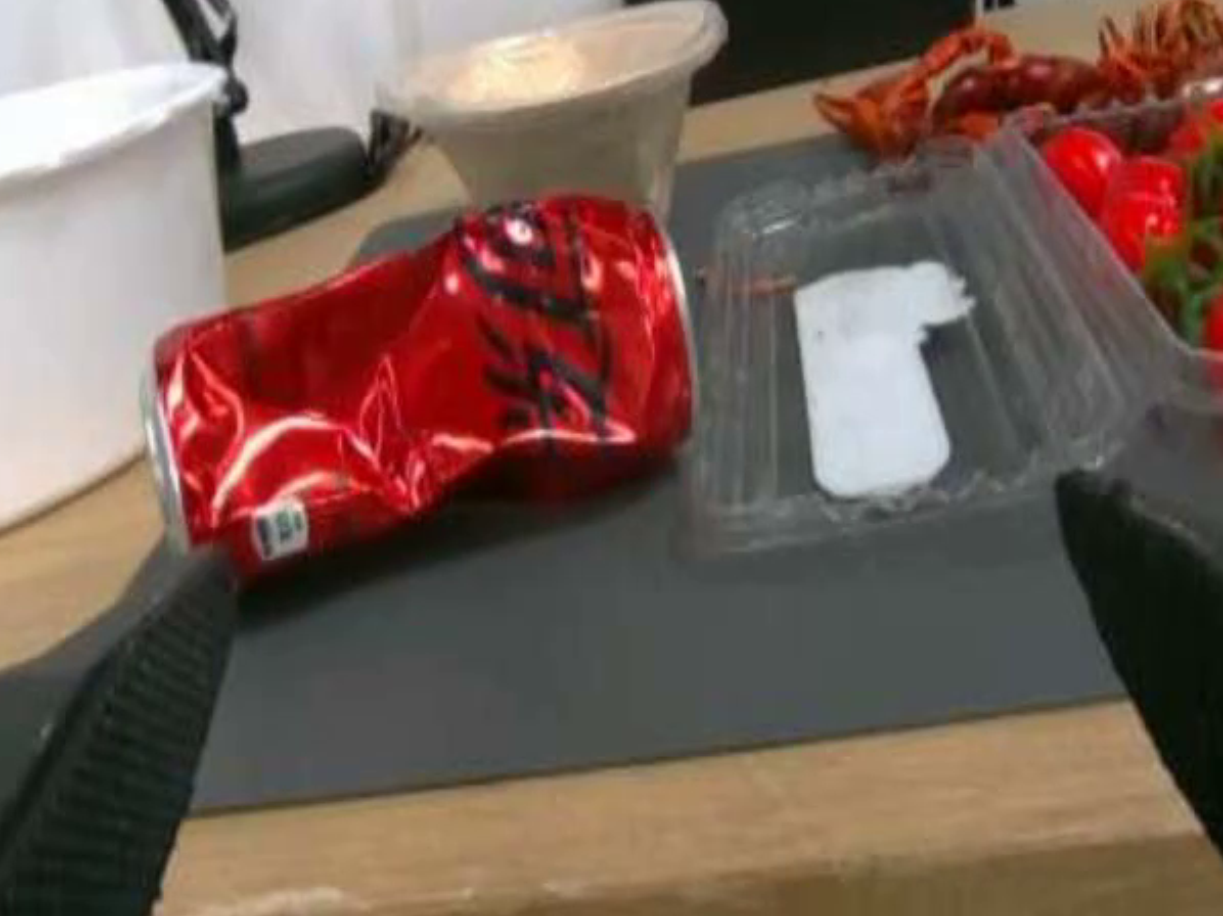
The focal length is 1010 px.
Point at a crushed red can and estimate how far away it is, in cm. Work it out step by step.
Location: (512, 356)
Edge pixels: (149, 449), (687, 312)
Size in pixels = sqrt((687 - 149)^2 + (449 - 312)^2) = 555 px
Actual size ≈ 13.6 cm
Depth = focal length * actual size / size in pixels = 1010 * 13.6 / 555 = 24.7 cm
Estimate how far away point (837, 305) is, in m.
0.331
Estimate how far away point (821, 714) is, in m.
0.195
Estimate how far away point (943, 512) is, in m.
0.227
